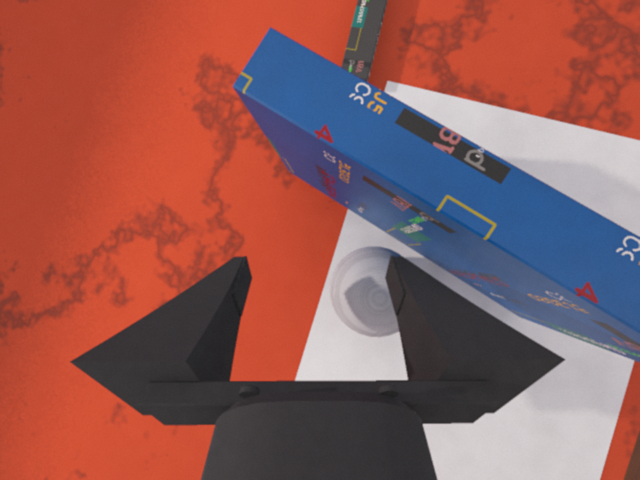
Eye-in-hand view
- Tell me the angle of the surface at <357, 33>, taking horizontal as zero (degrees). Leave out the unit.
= 0
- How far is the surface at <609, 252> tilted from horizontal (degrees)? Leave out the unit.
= 0
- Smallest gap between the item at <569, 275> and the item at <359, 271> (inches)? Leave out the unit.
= 0.4
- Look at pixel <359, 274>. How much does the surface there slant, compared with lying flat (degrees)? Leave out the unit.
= 35
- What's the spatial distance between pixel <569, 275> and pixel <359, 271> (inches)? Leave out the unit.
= 3.3
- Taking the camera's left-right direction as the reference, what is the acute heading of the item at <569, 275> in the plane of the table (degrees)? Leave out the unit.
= 33
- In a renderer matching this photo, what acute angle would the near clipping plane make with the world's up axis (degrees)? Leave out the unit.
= 84
